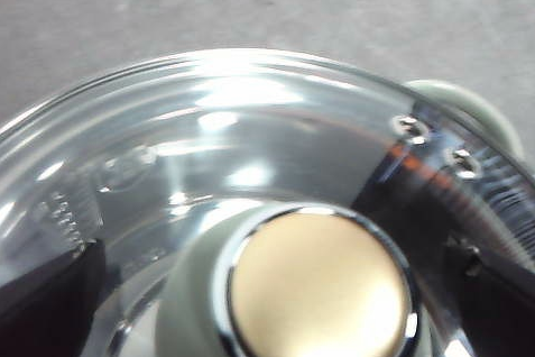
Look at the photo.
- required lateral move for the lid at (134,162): left
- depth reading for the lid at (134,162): 21.4 cm
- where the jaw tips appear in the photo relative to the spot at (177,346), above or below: above
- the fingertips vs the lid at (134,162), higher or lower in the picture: lower
